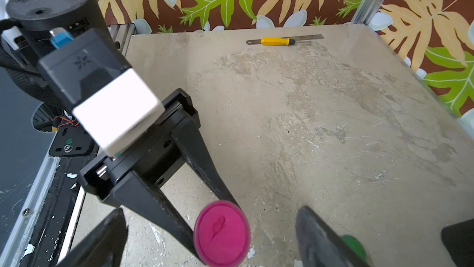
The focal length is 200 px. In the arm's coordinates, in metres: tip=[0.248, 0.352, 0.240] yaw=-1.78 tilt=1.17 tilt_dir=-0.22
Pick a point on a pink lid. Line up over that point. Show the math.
Pink lid: at (221, 234)
Where the gripper would land: (210, 231)
Error right in the picture ≈ 0.006 m
Error up in the picture ≈ -0.001 m
Picture right, in the arm's axes = (cos(yaw), sin(yaw)) = (cos(-1.78), sin(-1.78)) = (-0.208, -0.978)
Picture up, in the arm's axes = (-sin(yaw), cos(yaw)) = (0.978, -0.208)
Move = error right · picture right + error up · picture up = 0.006 · (-0.208, -0.978) + (-0.001) · (0.978, -0.208) = (-0.002, -0.006) m
Target = tip + move = (0.248, 0.352) + (-0.002, -0.006) = (0.246, 0.346) m
Length of the move = √((-0.002)² + (-0.006)²) = 0.006 m
Lined up to begin with (within 0.02 m)? 0.006 < 0.02, so yes
